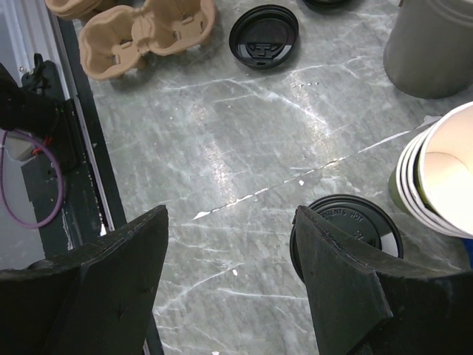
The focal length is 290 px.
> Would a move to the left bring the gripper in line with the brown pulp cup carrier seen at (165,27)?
yes
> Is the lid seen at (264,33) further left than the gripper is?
no
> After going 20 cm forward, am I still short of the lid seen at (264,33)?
yes
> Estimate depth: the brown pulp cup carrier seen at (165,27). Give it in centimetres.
41.9
